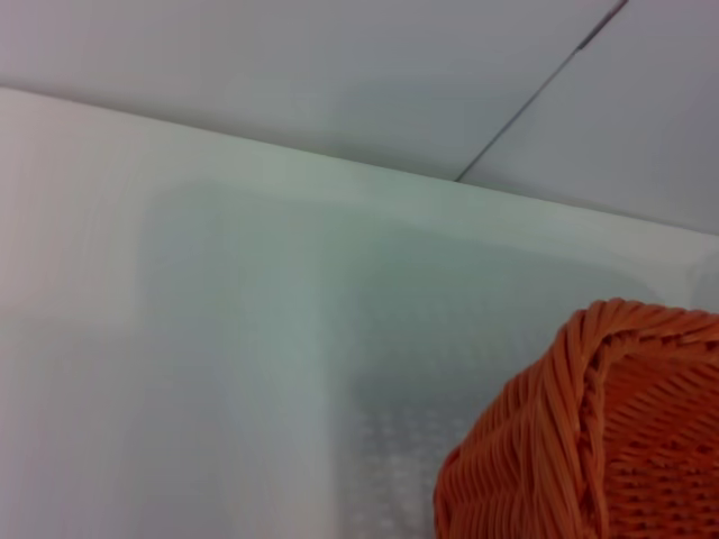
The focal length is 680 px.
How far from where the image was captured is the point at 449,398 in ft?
1.053

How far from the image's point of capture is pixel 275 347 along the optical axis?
11.73 inches

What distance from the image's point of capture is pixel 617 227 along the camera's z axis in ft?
1.413

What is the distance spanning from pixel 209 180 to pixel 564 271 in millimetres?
204

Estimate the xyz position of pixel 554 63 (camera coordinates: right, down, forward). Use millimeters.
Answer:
(89, -92, 302)

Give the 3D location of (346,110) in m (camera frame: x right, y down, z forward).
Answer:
(-0.003, -0.078, 0.327)

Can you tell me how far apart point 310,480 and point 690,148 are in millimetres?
266

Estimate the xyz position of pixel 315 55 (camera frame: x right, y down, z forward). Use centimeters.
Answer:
(-1.6, -9.3, 29.3)

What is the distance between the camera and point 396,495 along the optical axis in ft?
0.942

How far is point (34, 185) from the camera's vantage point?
28.9 centimetres

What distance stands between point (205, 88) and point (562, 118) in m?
0.172

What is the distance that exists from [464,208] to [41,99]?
0.218 metres

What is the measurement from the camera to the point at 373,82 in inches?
12.22

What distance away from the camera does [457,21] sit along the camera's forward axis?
0.278 meters

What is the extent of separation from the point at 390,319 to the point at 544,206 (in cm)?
14.3

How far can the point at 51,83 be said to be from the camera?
30.3 cm

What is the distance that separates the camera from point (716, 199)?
16.65 inches

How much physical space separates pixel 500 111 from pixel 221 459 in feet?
0.673
